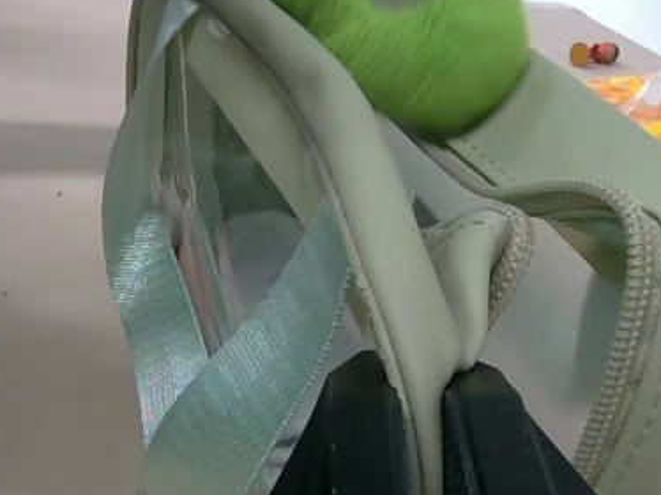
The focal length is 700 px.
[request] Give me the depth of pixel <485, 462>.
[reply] 0.067 m or so.
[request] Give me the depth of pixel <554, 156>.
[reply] 0.130 m or so.
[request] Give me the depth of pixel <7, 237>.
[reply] 0.338 m or so.
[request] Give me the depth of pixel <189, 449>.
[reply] 0.137 m or so.
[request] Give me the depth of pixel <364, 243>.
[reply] 0.089 m or so.
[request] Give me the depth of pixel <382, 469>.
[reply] 0.066 m or so.
